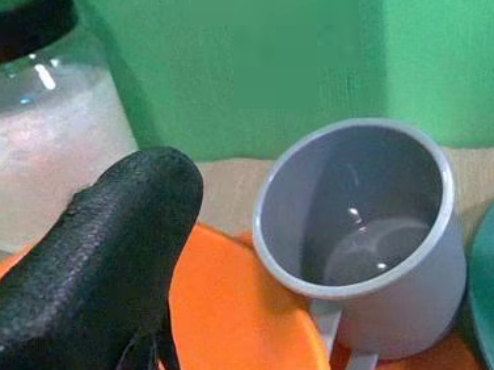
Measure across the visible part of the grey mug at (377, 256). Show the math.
Real span ≈ 10.4 cm
Edges: (315, 131), (424, 350)
Span in the image = √((424 - 315)² + (350 - 131)²) = 245 px
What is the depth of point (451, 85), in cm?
34.1
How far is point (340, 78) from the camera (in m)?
0.346
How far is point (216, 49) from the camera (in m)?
0.343
